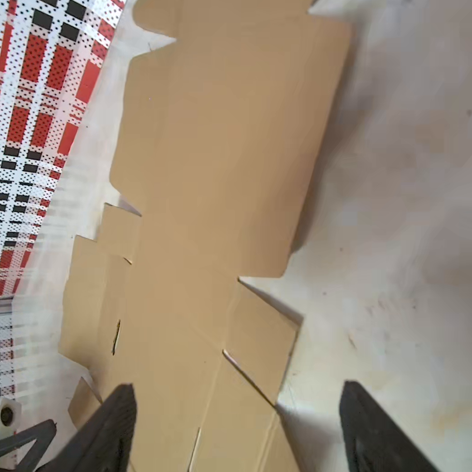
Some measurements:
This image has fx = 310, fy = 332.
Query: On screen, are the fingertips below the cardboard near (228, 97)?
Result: yes
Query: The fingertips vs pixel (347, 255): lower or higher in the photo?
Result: lower
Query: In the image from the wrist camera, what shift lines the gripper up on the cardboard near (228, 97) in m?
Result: left by 0.000 meters, then up by 0.069 meters
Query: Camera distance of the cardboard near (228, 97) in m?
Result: 0.217 meters
